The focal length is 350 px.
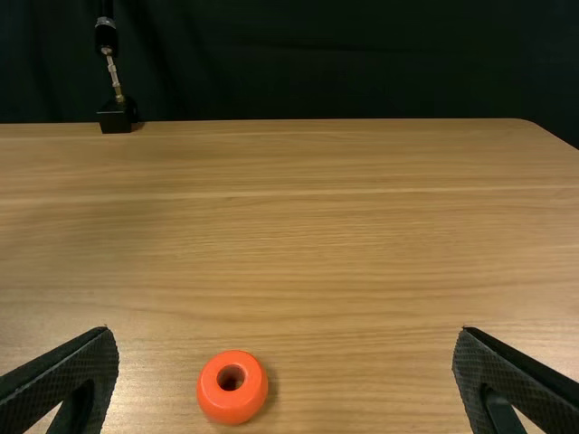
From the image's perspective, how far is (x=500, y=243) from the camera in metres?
0.35

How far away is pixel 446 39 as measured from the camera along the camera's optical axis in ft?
2.03

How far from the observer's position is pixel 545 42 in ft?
2.02

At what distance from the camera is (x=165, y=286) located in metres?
0.30

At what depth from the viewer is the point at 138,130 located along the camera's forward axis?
56.3 cm

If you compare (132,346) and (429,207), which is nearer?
(132,346)

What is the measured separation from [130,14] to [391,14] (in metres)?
0.46

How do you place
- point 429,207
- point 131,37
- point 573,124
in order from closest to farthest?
point 429,207 < point 131,37 < point 573,124

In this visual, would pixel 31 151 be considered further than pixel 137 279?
Yes

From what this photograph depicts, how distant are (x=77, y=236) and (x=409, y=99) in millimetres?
610

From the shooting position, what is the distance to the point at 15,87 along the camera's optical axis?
677 millimetres

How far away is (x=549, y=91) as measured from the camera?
661mm

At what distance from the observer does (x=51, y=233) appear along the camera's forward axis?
355mm

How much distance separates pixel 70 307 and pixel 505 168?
1.727 ft

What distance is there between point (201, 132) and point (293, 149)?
0.517 feet

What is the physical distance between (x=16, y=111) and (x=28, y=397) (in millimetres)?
848

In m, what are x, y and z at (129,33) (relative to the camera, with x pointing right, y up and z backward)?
(-0.279, 0.338, -0.631)

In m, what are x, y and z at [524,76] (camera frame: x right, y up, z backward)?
(0.449, 0.266, -0.648)

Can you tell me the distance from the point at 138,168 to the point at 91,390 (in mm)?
421

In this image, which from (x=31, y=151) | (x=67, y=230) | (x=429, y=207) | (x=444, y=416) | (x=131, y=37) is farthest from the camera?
(x=131, y=37)

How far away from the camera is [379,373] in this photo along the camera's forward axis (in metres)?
0.24

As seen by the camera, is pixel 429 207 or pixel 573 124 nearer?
pixel 429 207

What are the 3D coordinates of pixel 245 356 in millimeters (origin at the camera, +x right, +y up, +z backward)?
(-24, -89, -225)
